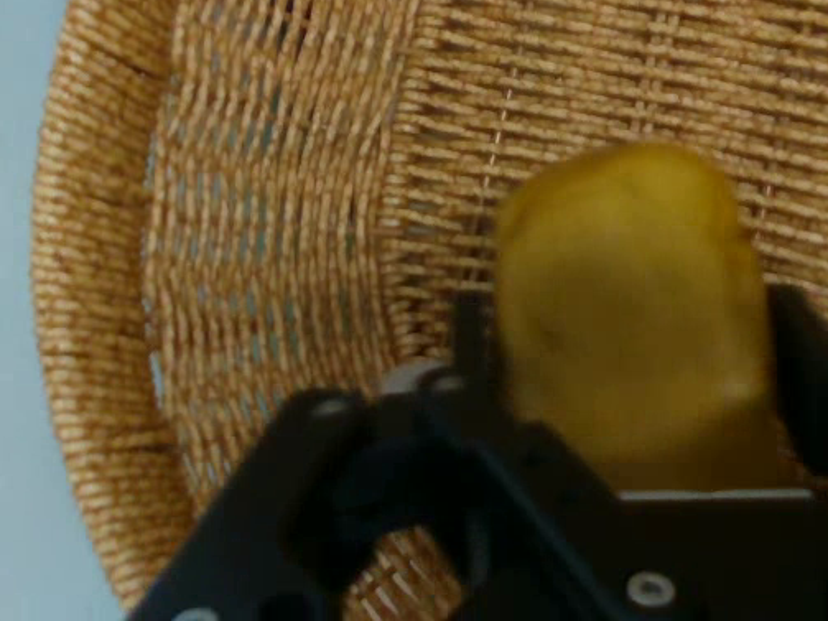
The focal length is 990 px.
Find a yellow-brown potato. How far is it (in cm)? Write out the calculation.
Pixel: (631, 292)
Edge pixels: (501, 332), (765, 310)
Apparent size = √((765 − 501)² + (332 − 310)²) = 265 px
Real size ≈ 4.6 cm
Distance from the camera = focal length × real size ÷ apparent size = 990 × 4.6 ÷ 265 = 17.2 cm
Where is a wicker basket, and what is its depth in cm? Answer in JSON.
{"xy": [338, 35], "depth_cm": 24.0}
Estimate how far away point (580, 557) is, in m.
0.10
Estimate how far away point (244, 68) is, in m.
0.23
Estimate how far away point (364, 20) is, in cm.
24.3
